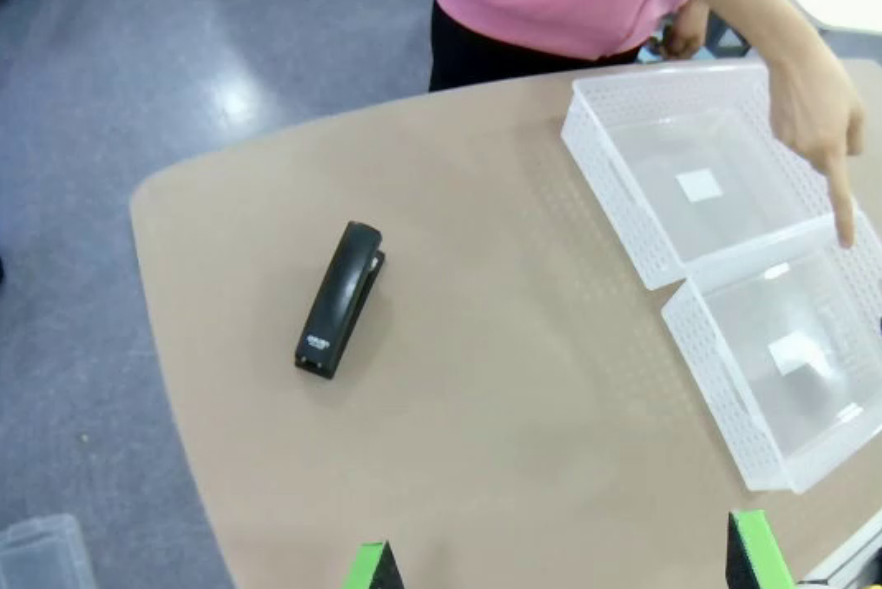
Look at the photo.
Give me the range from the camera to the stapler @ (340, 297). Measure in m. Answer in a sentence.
In camera coordinates, the stapler @ (340, 297) has a depth of 0.431 meters.

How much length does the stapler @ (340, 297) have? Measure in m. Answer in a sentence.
The real-world length of the stapler @ (340, 297) comes to approximately 0.120 meters.

